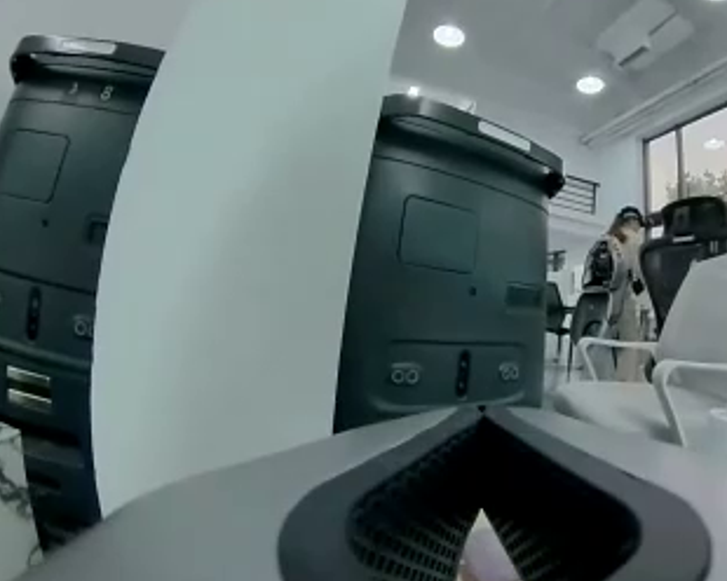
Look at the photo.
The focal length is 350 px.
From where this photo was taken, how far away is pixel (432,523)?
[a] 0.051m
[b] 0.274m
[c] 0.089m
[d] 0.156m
c
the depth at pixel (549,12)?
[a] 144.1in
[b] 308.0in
a
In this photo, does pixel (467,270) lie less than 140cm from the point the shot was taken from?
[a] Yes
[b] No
a
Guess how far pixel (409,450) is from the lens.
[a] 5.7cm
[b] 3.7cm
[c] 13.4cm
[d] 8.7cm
d
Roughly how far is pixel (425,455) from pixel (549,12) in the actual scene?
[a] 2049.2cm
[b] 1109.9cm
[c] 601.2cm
c
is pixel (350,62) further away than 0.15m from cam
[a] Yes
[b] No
a
